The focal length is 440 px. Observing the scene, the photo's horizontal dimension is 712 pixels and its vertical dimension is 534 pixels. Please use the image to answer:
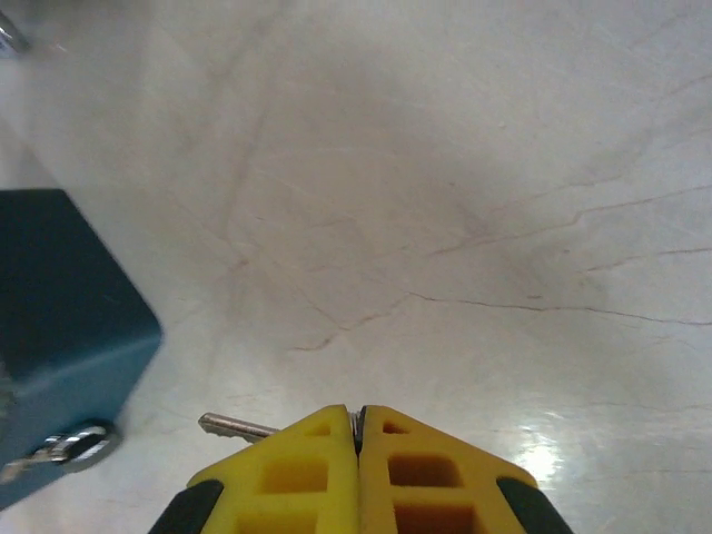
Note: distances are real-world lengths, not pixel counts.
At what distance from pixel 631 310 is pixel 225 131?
0.169 metres

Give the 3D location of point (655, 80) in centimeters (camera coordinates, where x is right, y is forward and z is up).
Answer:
(8.1, 11.4, 5.0)

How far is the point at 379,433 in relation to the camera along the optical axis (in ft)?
0.256

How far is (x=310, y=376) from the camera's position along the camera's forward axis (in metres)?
0.194

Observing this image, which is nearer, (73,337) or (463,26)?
(463,26)

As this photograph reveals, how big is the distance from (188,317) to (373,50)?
0.520 feet

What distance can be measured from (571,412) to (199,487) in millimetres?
123

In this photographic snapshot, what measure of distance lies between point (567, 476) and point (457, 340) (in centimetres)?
5.7

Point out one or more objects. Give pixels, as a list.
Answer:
- key (228,425)

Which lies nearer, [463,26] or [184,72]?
[463,26]

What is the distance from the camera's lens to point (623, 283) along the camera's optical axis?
0.416 ft

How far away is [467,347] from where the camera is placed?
155 mm

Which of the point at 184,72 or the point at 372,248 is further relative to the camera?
the point at 184,72

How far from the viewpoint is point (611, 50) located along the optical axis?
11.8 cm

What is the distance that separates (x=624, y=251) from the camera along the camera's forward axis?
12.5 centimetres

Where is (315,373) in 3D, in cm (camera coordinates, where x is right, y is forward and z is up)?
(-1.6, 19.3, -4.6)

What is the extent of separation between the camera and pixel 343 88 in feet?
0.525

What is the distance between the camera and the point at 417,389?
0.168 meters
